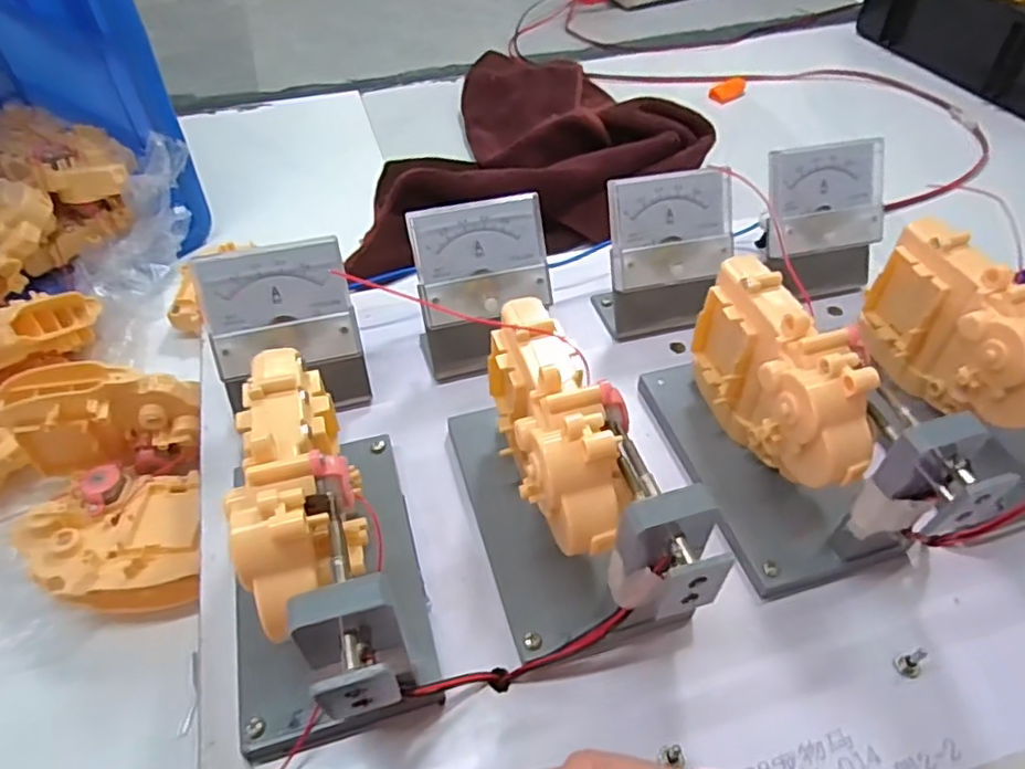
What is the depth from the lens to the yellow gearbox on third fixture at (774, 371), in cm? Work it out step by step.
Edge pixels: (700, 312), (873, 455)
Real size across the view ~ 9.4 cm
Size in pixels = sqrt((873 - 700)**2 + (455 - 312)**2) = 224 px
Focal length ~ 670 px
Depth = focal length * real size / size in pixels = 670 * 9.4 / 224 = 28.1 cm
